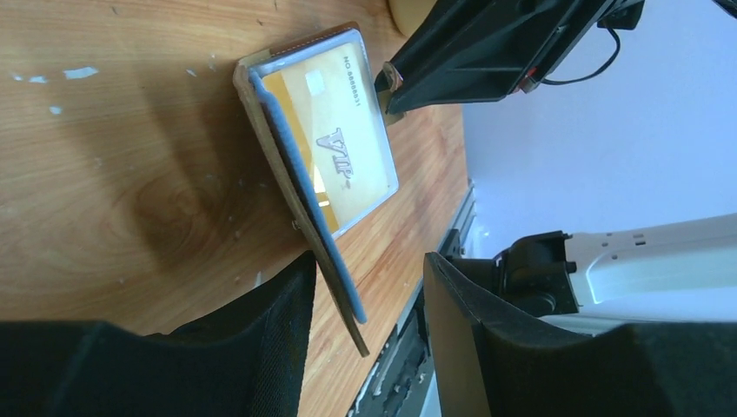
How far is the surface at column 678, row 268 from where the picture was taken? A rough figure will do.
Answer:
336 millimetres
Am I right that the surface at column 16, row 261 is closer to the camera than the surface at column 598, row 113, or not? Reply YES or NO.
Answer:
YES
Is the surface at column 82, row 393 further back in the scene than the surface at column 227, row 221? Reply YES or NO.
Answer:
NO
